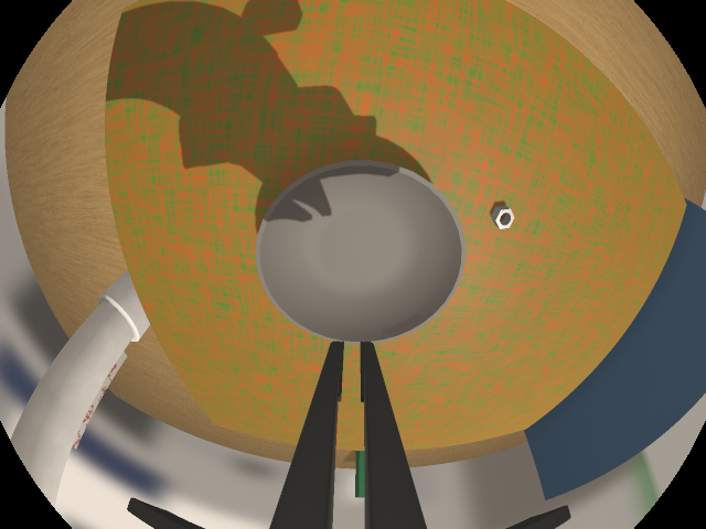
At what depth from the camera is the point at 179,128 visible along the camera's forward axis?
0.426ft

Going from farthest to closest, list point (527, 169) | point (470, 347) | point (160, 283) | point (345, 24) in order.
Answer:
point (470, 347)
point (160, 283)
point (527, 169)
point (345, 24)

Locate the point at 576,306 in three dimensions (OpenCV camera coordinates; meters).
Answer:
(0.300, 0.057, 0.219)

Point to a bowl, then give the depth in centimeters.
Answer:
(361, 251), 18.0 centimeters

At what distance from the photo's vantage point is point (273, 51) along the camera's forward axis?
4.23 inches

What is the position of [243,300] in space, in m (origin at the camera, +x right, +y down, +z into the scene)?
(-0.105, 0.034, 0.212)

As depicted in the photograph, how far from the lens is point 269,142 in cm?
14.2

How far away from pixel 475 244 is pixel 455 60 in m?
0.142

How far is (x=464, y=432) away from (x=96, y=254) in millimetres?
2170

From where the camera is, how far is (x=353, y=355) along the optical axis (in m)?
0.249

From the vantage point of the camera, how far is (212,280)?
0.201 meters

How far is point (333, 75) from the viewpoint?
0.119 metres

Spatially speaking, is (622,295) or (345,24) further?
(622,295)

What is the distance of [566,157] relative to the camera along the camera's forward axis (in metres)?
0.133

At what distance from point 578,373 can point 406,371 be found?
1.505 feet

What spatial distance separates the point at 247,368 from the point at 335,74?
0.326 metres

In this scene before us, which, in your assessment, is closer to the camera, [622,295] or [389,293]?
[389,293]

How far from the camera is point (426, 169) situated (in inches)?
5.92

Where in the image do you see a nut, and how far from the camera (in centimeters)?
(505, 219), 16.4 centimeters
